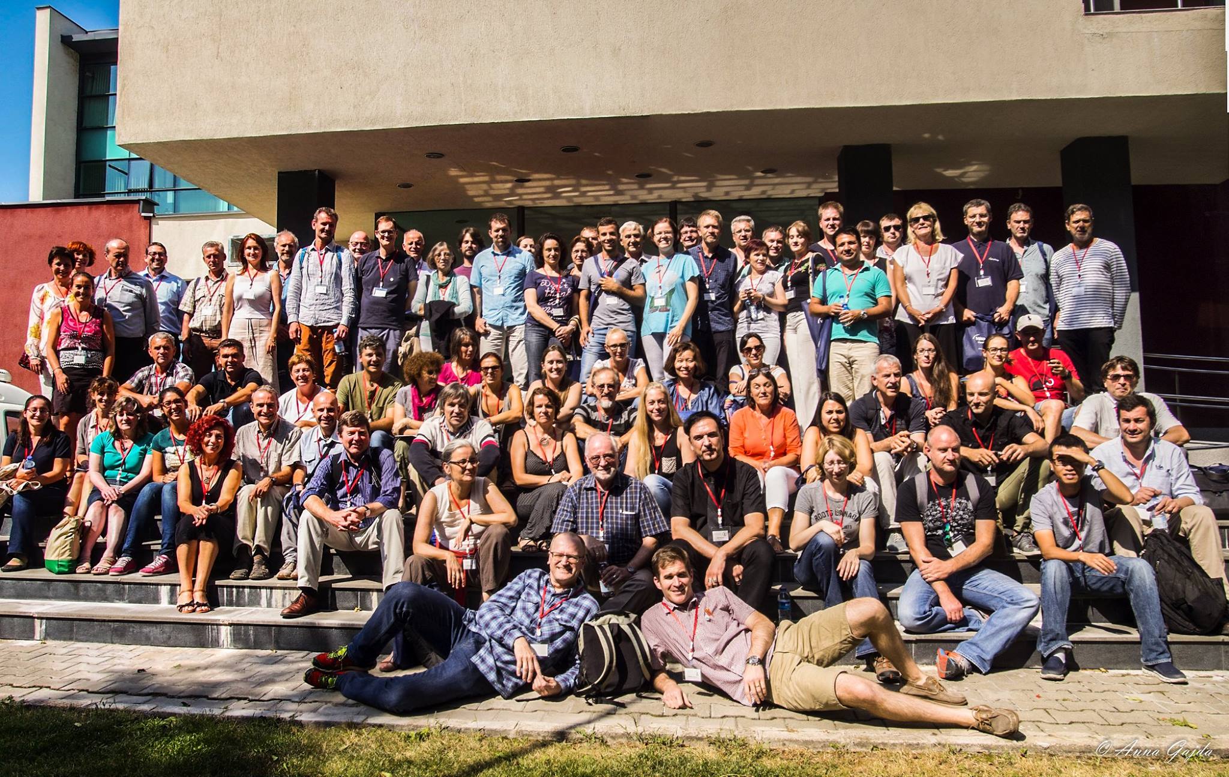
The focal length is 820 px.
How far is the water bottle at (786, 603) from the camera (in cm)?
524.6
